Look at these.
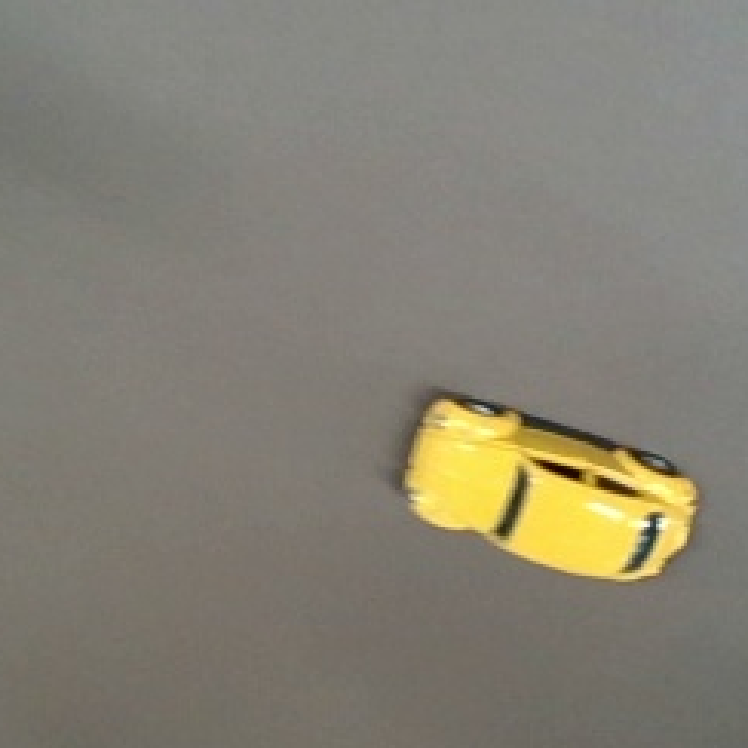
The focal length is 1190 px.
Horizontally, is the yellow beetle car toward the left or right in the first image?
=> right
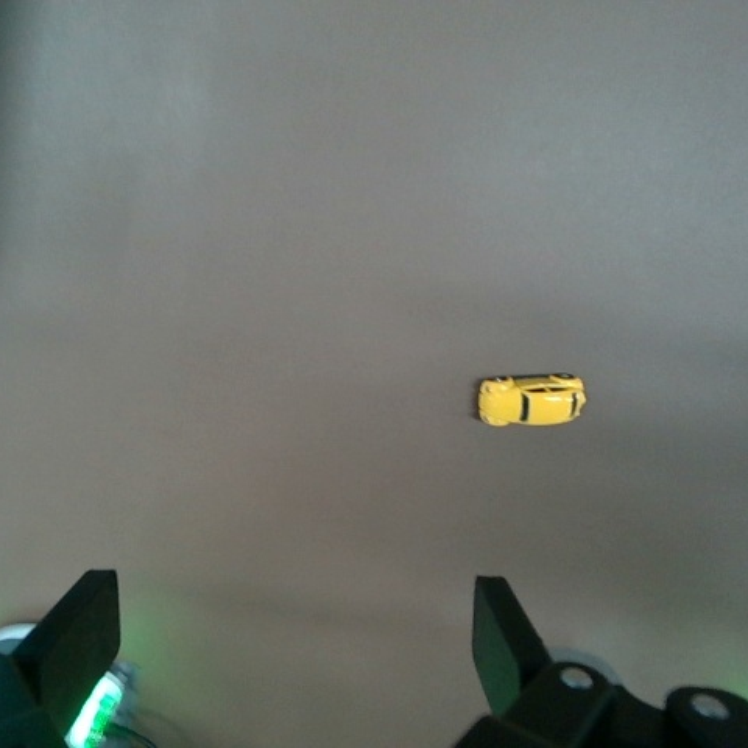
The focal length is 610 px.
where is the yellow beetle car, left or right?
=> right
